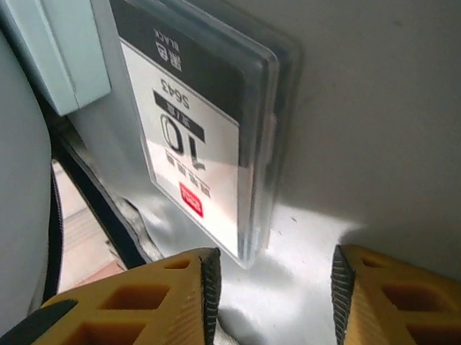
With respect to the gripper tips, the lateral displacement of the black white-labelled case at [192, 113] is 23 millimeters left.
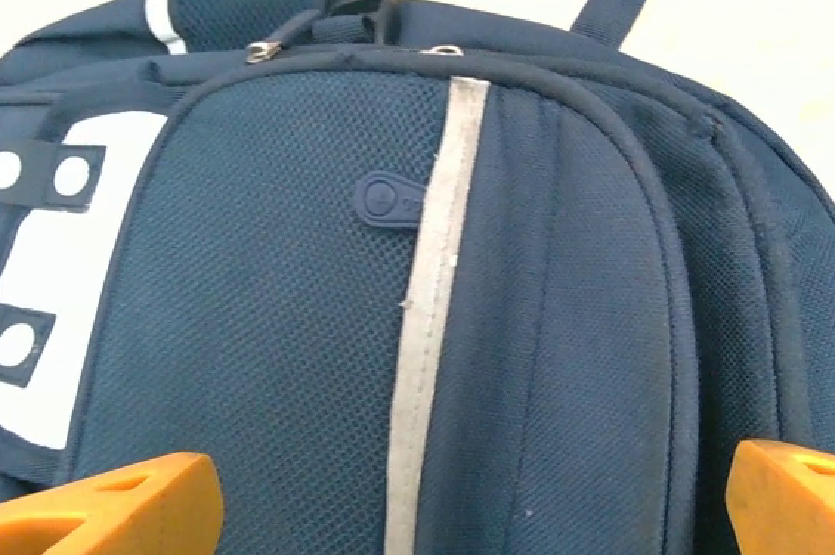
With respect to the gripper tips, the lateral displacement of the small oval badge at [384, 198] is 19 millimeters left.
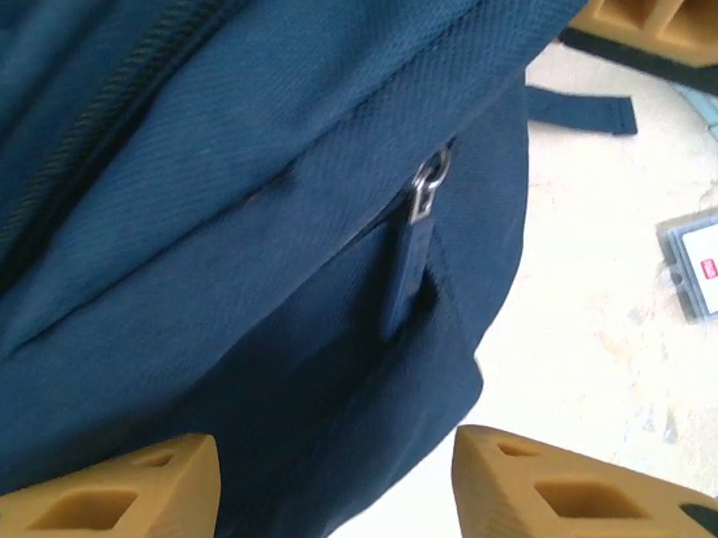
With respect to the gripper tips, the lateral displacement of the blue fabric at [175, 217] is 22 millimeters left.
